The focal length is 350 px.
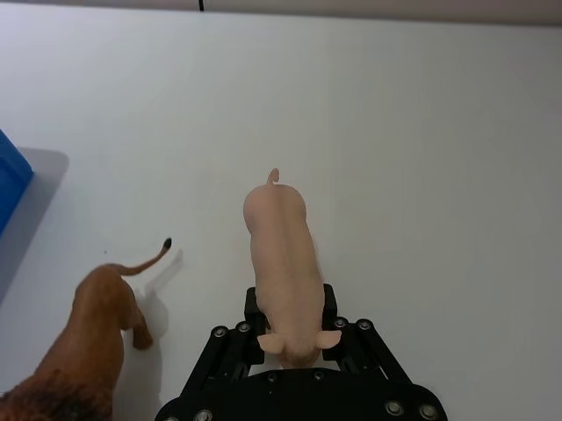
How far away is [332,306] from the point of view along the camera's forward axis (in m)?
0.152

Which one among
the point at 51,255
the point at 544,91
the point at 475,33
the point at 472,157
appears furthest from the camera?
the point at 475,33

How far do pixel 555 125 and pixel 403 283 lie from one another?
0.198 meters

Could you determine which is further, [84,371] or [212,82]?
[212,82]

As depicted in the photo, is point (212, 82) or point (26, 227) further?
point (212, 82)

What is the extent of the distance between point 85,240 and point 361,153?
0.635ft

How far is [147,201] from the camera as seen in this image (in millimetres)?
227

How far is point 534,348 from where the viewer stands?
0.589ft

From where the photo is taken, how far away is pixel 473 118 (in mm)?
277

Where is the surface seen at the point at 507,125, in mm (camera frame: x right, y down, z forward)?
(181, -68, 272)

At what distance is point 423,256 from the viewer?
20.8cm

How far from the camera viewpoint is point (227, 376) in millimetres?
120

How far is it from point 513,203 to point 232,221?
0.616 feet

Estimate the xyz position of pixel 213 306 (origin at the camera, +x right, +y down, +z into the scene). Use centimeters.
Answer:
(-3.6, 5.2, 18.9)

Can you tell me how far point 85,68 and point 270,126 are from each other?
0.181 m

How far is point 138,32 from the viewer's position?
33.7 cm

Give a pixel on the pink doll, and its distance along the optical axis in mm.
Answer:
(286,264), 151 mm

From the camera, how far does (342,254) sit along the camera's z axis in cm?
20.8
